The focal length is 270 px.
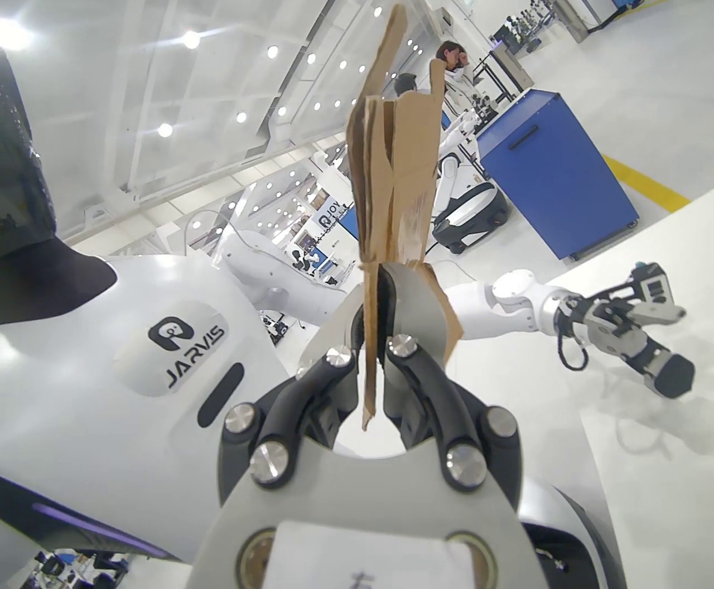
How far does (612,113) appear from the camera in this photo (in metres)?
2.42

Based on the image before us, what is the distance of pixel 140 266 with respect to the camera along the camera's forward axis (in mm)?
283

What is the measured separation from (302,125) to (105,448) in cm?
706.7

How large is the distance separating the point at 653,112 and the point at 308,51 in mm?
5430

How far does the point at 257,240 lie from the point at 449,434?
0.47 metres

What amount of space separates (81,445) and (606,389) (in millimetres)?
648

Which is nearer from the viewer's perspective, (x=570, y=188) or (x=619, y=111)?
(x=570, y=188)

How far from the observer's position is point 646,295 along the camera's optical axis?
0.36 meters

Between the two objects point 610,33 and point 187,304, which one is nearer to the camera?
point 187,304

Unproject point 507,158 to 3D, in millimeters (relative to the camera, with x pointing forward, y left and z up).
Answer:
(1252, -670, 602)

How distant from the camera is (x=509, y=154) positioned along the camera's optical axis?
4.074 ft

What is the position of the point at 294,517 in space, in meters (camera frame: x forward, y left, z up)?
(0.049, 0.014, -0.044)

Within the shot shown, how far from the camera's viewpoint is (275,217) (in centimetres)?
580.6

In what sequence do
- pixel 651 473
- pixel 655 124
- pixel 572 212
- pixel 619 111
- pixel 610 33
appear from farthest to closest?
pixel 610 33, pixel 619 111, pixel 655 124, pixel 572 212, pixel 651 473

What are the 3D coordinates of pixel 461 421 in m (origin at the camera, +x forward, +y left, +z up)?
(0.065, -0.023, -0.033)

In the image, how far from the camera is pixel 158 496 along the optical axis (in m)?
0.20

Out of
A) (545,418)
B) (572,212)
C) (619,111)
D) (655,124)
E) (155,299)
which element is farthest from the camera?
(619,111)

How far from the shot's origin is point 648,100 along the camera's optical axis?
6.848ft

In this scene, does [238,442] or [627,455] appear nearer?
[238,442]

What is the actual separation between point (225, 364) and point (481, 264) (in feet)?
8.26

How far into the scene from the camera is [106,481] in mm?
177

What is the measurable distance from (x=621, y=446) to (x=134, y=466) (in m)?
0.57

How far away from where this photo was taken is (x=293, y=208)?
19.246 feet
